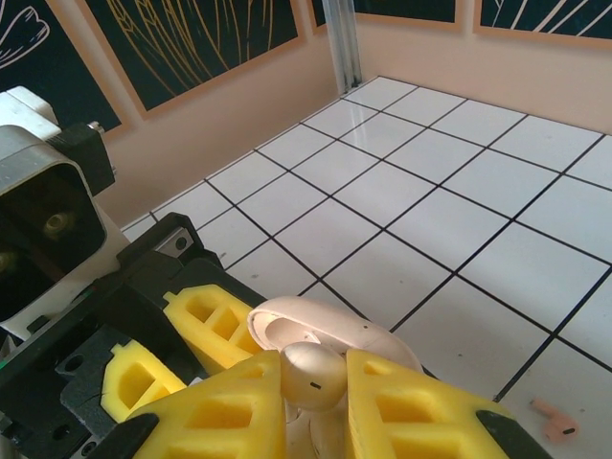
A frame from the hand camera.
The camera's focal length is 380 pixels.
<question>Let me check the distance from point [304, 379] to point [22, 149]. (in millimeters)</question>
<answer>They're about 91 mm apart.</answer>
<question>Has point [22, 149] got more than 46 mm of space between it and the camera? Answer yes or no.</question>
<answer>Yes</answer>
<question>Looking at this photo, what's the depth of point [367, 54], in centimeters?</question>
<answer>Depth: 74.0 cm.</answer>
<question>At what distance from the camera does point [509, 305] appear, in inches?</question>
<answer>The camera is 13.7 in from point [509, 305].</answer>
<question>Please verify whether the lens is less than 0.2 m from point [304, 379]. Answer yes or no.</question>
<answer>Yes</answer>
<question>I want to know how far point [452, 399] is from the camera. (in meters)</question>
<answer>Close to 0.066 m.</answer>
